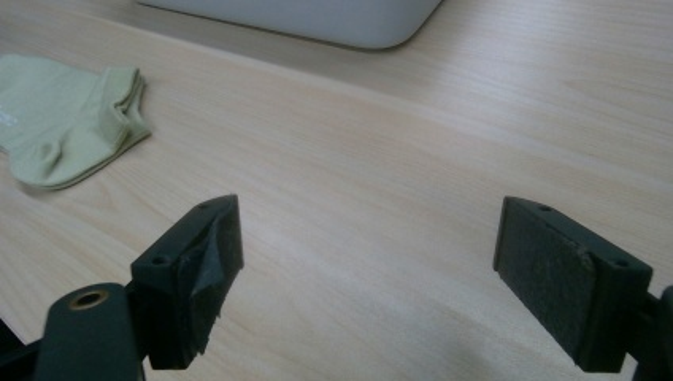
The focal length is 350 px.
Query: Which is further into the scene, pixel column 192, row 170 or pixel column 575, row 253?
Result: Pixel column 192, row 170
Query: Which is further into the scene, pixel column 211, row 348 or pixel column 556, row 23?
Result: Pixel column 556, row 23
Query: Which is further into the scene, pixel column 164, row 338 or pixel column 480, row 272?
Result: Pixel column 480, row 272
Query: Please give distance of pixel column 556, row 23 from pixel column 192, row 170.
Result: 258 millimeters
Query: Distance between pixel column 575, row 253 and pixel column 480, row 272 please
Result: 74 millimeters
